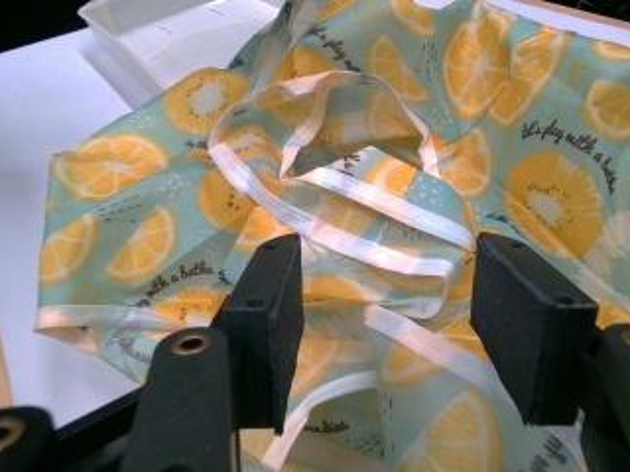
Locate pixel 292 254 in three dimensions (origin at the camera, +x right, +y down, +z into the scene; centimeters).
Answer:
(-0.5, 0.4, 9.7)

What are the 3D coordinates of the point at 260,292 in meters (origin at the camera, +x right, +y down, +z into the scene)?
(-0.010, 0.010, 0.078)

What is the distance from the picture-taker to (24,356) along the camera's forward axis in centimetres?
22.4

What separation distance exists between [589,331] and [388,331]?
0.189ft

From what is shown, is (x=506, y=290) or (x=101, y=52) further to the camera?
(x=101, y=52)

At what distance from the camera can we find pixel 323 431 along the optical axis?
0.467 feet

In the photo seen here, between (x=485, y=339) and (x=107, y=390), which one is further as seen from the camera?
(x=107, y=390)

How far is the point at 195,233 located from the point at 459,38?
0.148 m

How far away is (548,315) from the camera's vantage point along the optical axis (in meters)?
0.065

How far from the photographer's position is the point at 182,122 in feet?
0.746

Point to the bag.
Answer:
(546,185)

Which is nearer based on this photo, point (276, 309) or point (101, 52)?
point (276, 309)

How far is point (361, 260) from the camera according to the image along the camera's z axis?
6.04 inches

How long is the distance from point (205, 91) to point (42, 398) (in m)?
0.168

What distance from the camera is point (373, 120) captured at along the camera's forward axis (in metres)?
0.200

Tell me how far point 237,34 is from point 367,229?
14.85 inches

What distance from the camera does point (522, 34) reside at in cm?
17.1

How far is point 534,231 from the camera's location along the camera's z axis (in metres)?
0.165
